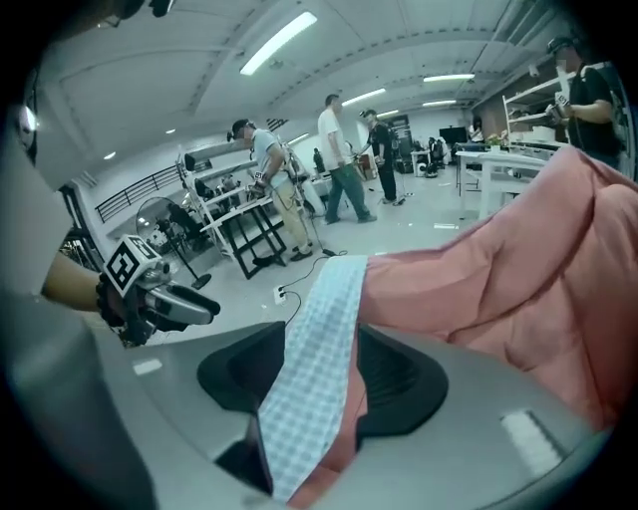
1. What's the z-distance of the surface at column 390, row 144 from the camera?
79 inches
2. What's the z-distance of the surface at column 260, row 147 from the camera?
47 inches
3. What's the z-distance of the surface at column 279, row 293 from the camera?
51 inches
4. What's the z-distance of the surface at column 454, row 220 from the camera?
56 inches
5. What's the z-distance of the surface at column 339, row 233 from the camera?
79 inches
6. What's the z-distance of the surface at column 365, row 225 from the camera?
78 inches
